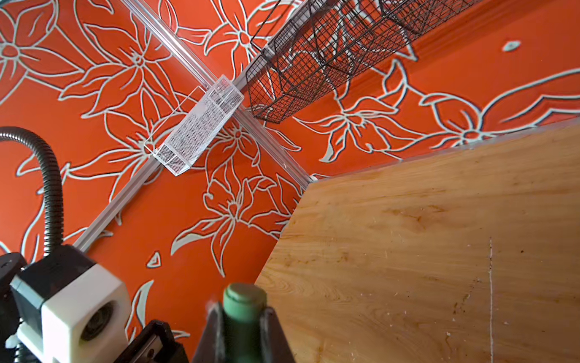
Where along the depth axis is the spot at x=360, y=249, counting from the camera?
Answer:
Around 621 mm.
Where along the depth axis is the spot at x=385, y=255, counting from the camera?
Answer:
Around 566 mm.
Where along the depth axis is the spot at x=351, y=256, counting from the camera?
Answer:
Around 628 mm.
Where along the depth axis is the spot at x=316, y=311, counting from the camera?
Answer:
Around 595 mm.
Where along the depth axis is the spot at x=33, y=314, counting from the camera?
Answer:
Around 120 mm.
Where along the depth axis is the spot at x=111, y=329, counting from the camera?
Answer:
Around 137 mm.
